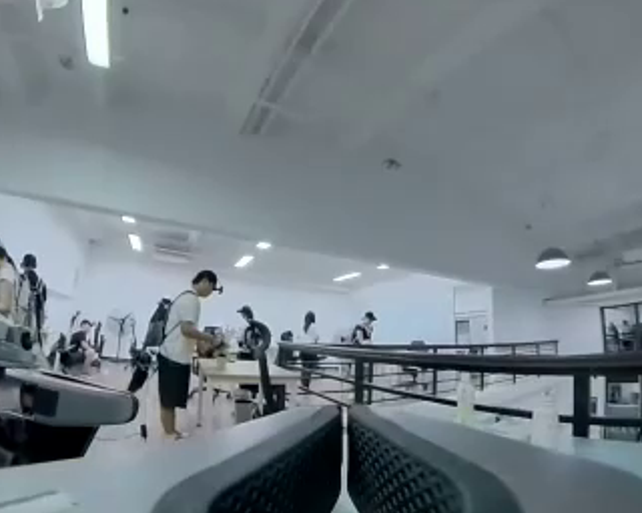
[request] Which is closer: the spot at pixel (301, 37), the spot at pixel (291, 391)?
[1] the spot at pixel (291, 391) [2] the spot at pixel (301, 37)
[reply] 2
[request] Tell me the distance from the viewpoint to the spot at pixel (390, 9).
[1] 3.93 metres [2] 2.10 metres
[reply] 2
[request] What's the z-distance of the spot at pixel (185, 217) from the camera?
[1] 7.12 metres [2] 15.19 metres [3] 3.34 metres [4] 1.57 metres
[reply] 3
